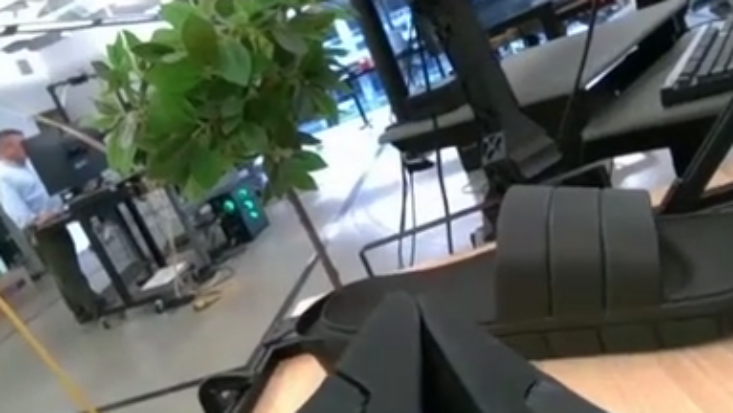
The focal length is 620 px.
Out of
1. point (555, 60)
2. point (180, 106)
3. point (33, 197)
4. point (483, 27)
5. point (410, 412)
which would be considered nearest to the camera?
point (410, 412)

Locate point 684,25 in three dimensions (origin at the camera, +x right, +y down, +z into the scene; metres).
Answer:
(0.687, -0.391, 1.344)

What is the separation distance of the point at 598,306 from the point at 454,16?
1.111 ft

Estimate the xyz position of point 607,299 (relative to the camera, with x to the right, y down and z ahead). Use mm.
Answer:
(202, 78, 523)

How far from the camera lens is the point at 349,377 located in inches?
2.86

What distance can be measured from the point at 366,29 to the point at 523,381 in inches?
47.91

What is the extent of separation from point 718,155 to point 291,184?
1.495 ft

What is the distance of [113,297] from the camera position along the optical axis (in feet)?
15.41

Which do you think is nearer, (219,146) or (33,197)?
(219,146)

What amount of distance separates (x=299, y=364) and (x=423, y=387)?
0.73m

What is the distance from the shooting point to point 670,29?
4.215ft

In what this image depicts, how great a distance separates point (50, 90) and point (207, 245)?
1.89m

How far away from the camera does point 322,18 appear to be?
1.693 ft

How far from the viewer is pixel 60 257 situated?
4.49 meters

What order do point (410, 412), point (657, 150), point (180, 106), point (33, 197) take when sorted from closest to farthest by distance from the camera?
point (410, 412), point (180, 106), point (657, 150), point (33, 197)

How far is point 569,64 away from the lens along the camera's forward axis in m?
1.16

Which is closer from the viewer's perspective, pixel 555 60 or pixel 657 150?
pixel 657 150

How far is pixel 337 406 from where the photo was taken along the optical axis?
66 millimetres

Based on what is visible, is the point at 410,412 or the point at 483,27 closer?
the point at 410,412

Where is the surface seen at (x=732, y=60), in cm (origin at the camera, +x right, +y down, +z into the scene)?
(52.8, -21.2, 89.7)

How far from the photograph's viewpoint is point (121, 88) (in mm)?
505

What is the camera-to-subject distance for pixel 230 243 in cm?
525.8

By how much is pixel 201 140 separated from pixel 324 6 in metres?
0.15
